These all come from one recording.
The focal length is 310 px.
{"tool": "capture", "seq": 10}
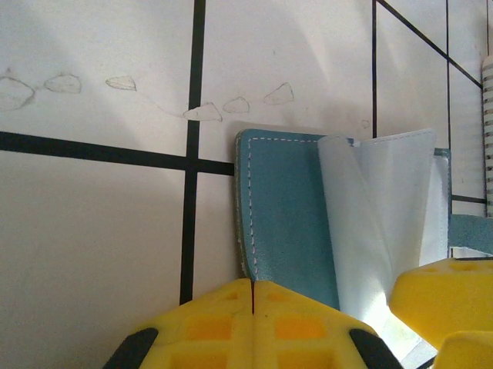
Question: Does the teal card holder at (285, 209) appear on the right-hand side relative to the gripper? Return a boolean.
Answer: true

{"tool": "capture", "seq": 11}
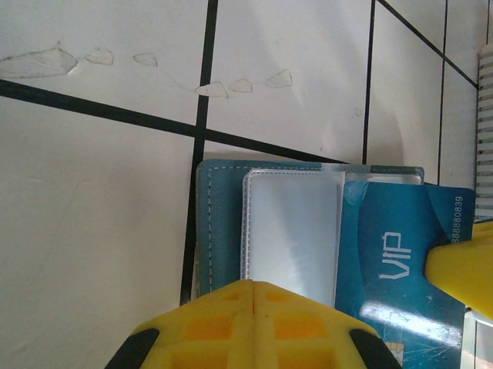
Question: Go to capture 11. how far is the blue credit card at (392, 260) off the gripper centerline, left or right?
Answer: 6.2 centimetres to the right

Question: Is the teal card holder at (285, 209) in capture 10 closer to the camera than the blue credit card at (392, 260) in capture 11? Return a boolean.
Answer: true

